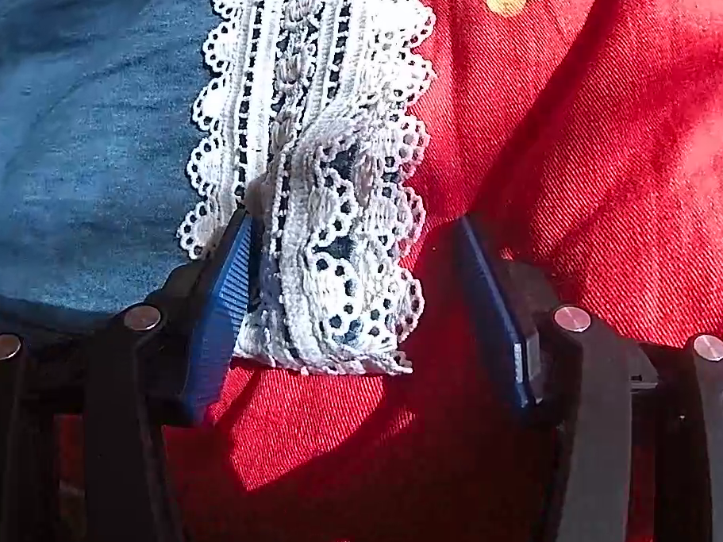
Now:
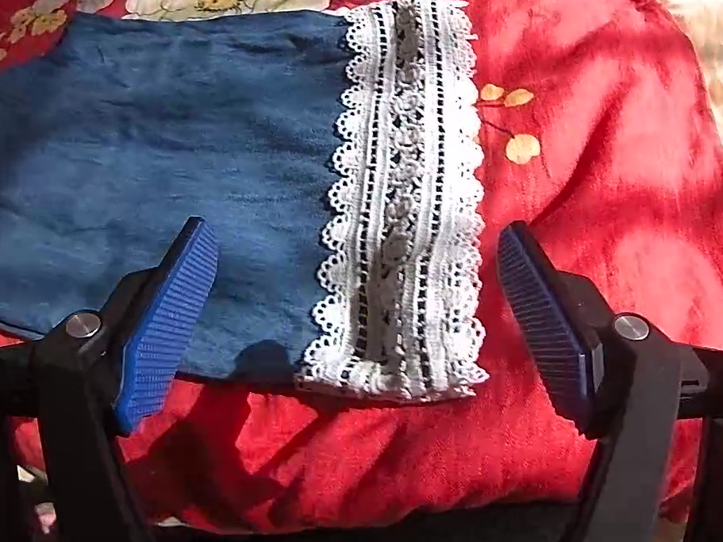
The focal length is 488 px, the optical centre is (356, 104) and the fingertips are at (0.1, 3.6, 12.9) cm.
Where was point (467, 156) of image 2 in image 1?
out of view
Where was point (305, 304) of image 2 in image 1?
[172, 220]
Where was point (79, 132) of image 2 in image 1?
out of view
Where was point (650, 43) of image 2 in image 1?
out of view
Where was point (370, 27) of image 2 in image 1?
out of view
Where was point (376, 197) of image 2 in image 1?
[264, 47]
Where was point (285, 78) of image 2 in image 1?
out of view
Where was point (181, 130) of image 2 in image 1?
[69, 21]
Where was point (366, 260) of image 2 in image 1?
[246, 147]
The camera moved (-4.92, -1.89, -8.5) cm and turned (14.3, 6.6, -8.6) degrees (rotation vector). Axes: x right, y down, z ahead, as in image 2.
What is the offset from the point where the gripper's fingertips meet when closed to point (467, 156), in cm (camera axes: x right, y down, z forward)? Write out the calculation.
In image 1: out of view, so can't triangulate
Depth by eye ≈ 21.3 cm
Right of the camera = (x − centre x) × depth / focal length = (467 − 356) × 21.3 / 488 = 4.8 cm
Down from the camera = (y − centre y) × depth / focal length = (156 − 104) × 21.3 / 488 = 2.3 cm
Offset = (right, down, depth) − fingertips = (4.8, 2.3, 21.3) − (0.1, 3.6, 12.9) = (4.7, -1.3, 8.4) cm
Between the fingers? no
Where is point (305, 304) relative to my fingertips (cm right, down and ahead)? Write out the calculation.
In image 1: (172, 220)
Lens distortion: noticeable, but triangulation still works here
Corrected for the turn = (172, 220) rotated by (-14.3, -6.6, 8.6) degrees = (55, 331)
Disparity in x = 55 − 305 = -250 px
Pixels from centre = 55 − 356 = -301 px
Depth = (focal length × move right − pixels from centre × move ahead) / disparity = (488 × (-4.92) − (-301) × (-8.5)) / (-250) = (-2400.96 − 2558.5) / (-250) = -4959.46 / (-250) = 19.8 cm
Right of the camera ≈ -2.2 cm
Down from the camera ≈ 8.6 cm
Offset = (right, down, depth) − fingertips = (-2.2, 8.6, 19.8) − (0.1, 3.6, 12.9) = (-2.3, 5.0, 6.9) cm
Between the fingers? no
